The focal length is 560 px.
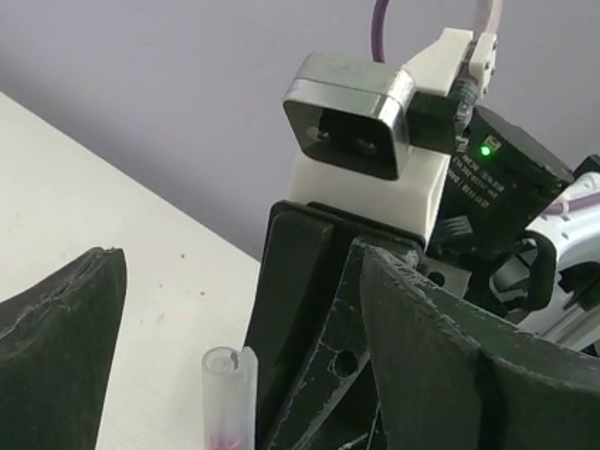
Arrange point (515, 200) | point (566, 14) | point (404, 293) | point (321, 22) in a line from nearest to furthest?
point (404, 293)
point (515, 200)
point (566, 14)
point (321, 22)

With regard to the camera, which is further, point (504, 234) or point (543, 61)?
point (543, 61)

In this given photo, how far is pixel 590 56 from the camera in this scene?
0.63 m

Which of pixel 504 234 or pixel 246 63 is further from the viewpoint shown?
pixel 246 63

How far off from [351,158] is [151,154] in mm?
656

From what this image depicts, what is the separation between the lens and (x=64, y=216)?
66.8 cm

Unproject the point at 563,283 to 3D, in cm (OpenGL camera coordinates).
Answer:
(23.5, -5.1, -52.8)

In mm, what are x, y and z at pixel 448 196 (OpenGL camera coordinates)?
(70, 14, -271)

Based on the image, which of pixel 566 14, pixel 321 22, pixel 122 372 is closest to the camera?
pixel 122 372

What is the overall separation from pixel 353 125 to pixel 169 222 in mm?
616

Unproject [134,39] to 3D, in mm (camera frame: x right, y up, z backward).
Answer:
(-230, 258, -739)

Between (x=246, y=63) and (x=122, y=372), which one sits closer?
(x=122, y=372)

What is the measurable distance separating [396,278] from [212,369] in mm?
59

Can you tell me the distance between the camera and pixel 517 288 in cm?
33.2

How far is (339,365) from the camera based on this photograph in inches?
7.67

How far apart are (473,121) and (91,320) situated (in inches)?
8.02

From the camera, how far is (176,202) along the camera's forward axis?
84.2 centimetres

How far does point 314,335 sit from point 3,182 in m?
0.59

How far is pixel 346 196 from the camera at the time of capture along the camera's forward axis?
221 mm

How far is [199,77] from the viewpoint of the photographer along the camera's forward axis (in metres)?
0.74

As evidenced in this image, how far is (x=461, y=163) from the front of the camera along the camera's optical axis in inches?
10.49

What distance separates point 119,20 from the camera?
73.3 cm
